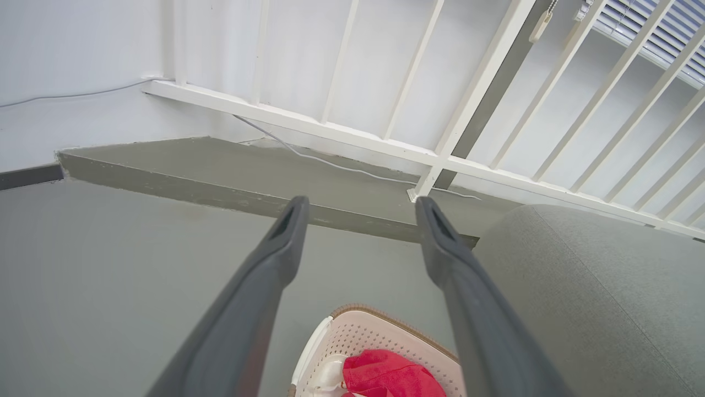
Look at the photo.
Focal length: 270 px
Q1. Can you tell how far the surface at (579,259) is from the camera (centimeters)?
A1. Its depth is about 47.9 cm.

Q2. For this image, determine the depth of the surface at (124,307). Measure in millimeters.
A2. 470 mm, roughly.

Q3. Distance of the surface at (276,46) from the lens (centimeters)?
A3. Somewhere near 85.2 cm.

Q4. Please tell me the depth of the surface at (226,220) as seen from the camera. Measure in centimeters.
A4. Depth: 70.9 cm.

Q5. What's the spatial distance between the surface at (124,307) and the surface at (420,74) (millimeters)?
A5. 1011 mm or so.

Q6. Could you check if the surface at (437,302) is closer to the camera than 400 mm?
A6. no

